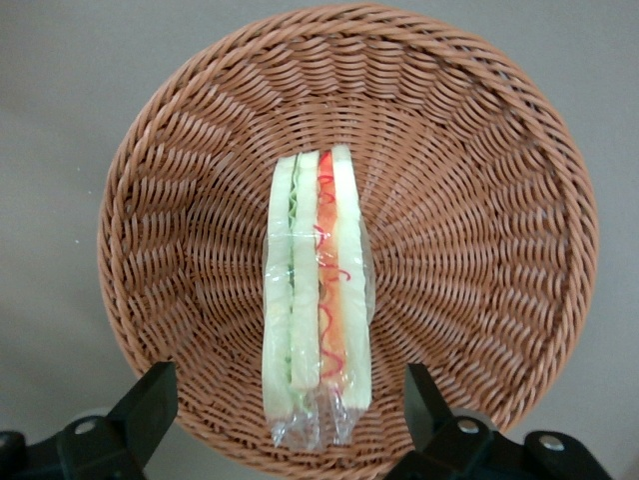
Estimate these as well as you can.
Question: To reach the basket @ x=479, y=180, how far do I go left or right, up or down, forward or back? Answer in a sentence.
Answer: From the current fingertip position, the basket @ x=479, y=180 is reached by moving 118 mm to the right, 79 mm up and 108 mm forward.

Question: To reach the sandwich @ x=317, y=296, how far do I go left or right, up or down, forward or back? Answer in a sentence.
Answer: From the current fingertip position, the sandwich @ x=317, y=296 is reached by moving 10 mm to the right, 25 mm up and 24 mm forward.

